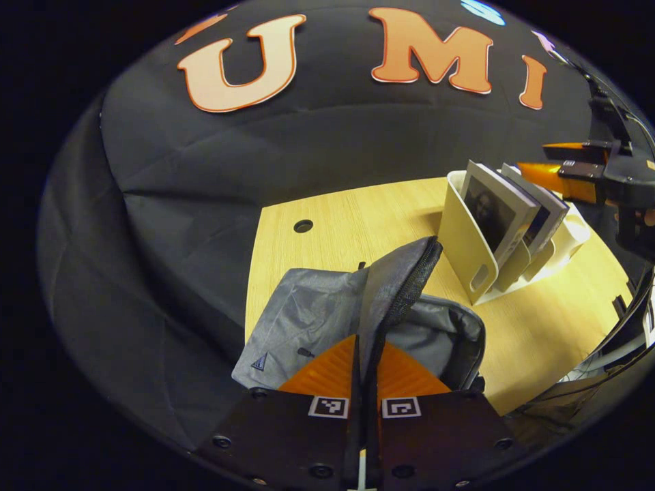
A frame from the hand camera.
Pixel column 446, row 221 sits 42 centimetres from the camera.
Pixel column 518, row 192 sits 22 centimetres from the camera.
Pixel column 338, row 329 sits 34 centimetres from the camera.
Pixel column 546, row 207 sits 21 centimetres from the camera.
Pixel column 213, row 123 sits 43 centimetres from the camera.
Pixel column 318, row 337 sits 34 centimetres from the camera.
